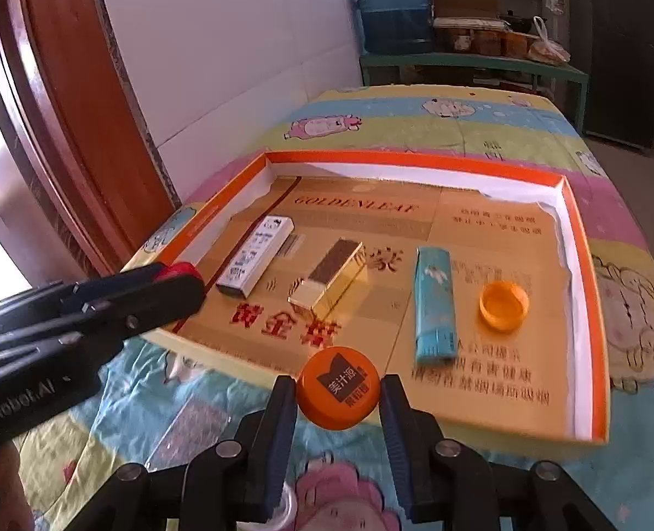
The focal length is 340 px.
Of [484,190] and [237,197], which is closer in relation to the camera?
[484,190]

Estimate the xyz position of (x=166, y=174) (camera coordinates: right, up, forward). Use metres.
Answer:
(-0.191, 0.112, 0.360)

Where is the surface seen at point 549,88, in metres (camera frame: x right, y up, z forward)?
(1.367, 1.162, 1.561)

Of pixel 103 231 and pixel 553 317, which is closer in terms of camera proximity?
pixel 553 317

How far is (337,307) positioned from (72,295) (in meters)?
0.153

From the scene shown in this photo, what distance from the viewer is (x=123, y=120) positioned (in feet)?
0.948

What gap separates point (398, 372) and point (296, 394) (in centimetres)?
8.0

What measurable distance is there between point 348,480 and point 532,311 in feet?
0.472

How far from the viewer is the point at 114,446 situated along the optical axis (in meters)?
0.158

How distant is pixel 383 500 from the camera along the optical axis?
0.394 ft

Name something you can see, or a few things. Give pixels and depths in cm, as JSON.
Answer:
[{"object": "orange printed cap", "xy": [337, 395], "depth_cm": 10.6}, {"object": "orange-rimmed cardboard tray", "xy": [584, 266], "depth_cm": 16.4}]

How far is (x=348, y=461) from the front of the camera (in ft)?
0.452

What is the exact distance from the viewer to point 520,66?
0.840m

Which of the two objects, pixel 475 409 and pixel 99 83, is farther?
pixel 99 83

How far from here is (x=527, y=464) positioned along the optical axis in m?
0.116

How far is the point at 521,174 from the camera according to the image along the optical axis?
0.247m

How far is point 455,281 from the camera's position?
20.5 cm

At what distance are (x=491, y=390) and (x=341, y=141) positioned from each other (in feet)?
1.177
